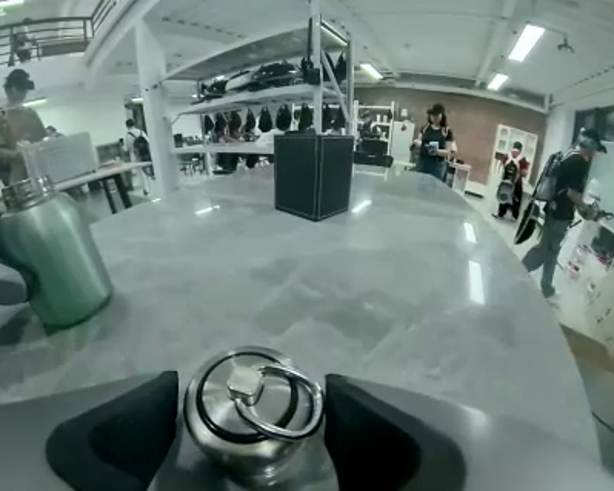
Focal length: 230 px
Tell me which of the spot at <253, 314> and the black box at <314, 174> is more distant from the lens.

The black box at <314, 174>, by depth.

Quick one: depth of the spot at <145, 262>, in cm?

Roughly 21.3 cm.

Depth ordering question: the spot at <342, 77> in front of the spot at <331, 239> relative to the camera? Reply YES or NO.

NO

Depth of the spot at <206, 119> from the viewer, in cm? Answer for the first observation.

It's about 266.1 cm away.

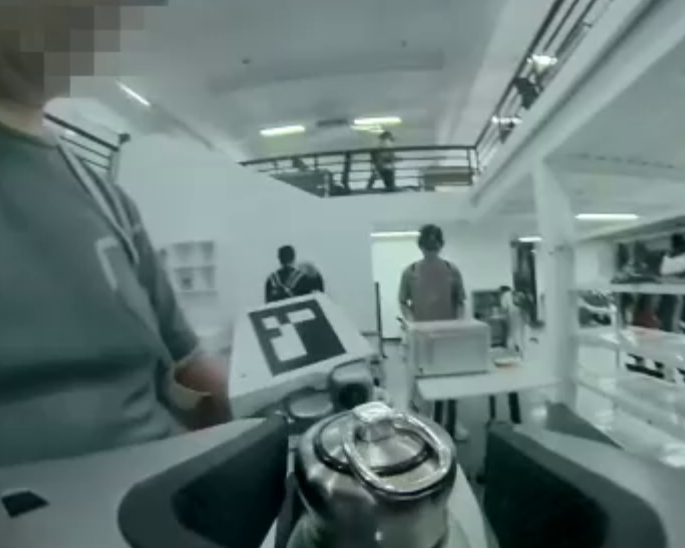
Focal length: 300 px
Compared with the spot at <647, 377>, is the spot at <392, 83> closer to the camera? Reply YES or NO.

NO

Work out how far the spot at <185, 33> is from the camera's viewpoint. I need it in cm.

The depth is 381.8 cm.

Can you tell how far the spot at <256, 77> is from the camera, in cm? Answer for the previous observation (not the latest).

Roughly 153.7 cm.

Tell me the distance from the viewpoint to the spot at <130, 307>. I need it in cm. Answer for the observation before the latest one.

I'd estimate 14.9 cm.

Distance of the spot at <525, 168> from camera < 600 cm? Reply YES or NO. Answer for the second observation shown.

YES

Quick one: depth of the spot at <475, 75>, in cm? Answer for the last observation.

Somewhere near 461.2 cm.

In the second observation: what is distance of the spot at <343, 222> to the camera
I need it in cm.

Looks like 378.0 cm.

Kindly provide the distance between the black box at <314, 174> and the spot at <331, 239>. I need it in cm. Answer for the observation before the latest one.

Somewhere around 9.0 cm.

